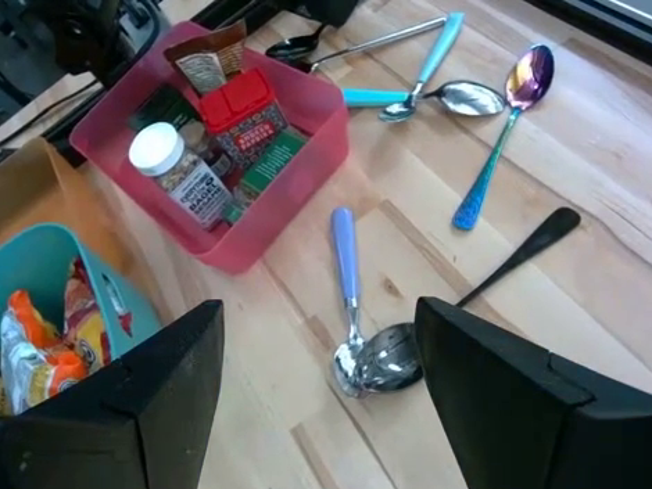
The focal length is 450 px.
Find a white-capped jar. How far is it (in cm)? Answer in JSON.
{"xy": [157, 146], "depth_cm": 35.9}
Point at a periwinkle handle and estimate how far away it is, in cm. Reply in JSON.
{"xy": [347, 263], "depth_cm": 37.1}
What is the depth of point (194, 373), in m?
0.083
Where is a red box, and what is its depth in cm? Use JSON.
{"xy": [240, 112], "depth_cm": 38.0}
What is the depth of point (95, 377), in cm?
6.9
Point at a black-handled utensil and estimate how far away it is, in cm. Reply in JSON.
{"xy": [526, 250], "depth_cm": 33.3}
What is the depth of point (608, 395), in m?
0.063
